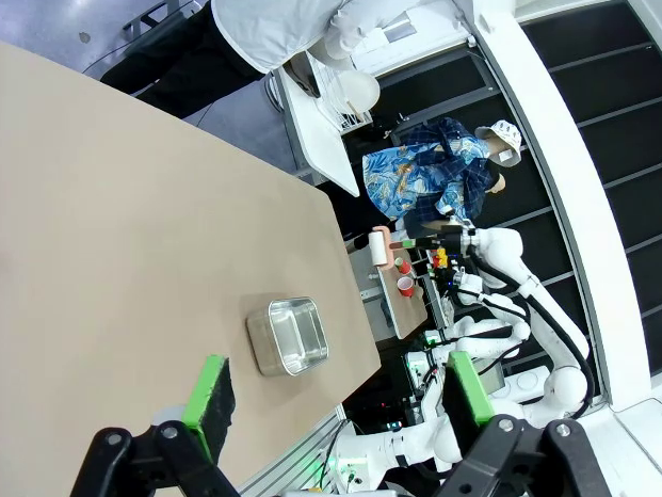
Need the farther of the spot at x=184, y=39 and the spot at x=30, y=102 from the camera.

That would be the spot at x=184, y=39.

Check if the spot at x=559, y=219 is closer to camera than the spot at x=272, y=186. Yes or no?

No

How far does the spot at x=248, y=123 lie from the point of view of this shot, in feet?

I'd say 8.9 ft.

Work out how far the spot at x=420, y=324 is from the camera's viewpoint. Answer in feet.

Looks like 8.9 ft.

Please tell me the depth of the spot at x=590, y=322 as seen from the camera. Answer in feet.

The depth is 11.9 ft.

